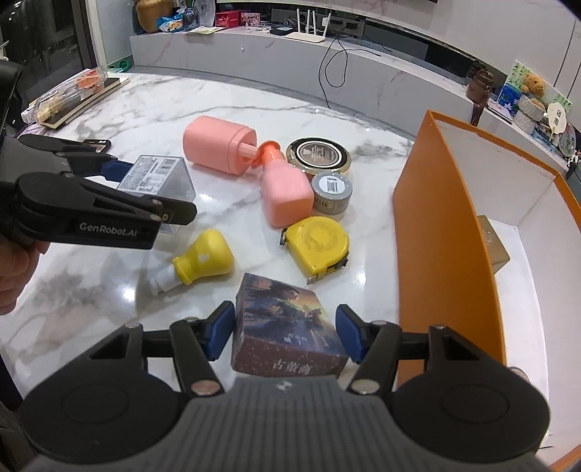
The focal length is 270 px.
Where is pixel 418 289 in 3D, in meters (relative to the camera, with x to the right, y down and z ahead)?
(0.101, 0.035, 0.189)

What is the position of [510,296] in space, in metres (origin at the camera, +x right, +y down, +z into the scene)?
(0.255, 0.060, 0.228)

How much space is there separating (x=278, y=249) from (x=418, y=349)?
180mm

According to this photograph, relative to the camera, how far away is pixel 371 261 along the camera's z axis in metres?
0.249

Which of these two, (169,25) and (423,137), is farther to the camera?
(169,25)

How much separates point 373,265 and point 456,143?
156mm

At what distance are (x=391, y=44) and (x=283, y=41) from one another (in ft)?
2.237

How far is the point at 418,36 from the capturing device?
110.0 centimetres

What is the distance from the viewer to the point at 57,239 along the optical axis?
0.094 metres

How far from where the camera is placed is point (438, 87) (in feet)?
3.015

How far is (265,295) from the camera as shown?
13.8 cm

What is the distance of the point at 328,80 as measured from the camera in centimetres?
119.6

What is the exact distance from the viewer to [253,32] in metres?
1.250

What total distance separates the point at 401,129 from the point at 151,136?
46.93 inches

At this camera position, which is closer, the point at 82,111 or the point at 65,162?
the point at 65,162

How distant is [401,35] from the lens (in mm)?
1138

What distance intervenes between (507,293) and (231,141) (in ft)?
1.153

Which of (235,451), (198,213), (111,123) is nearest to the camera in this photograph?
(235,451)

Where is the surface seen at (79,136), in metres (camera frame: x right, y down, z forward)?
(-0.391, -0.203, 0.373)

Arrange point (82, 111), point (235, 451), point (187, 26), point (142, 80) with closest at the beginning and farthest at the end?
point (235, 451) < point (82, 111) < point (142, 80) < point (187, 26)

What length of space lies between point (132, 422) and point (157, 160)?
20.1 centimetres

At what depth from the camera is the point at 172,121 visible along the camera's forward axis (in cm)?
38.5

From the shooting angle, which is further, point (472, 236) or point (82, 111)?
point (82, 111)
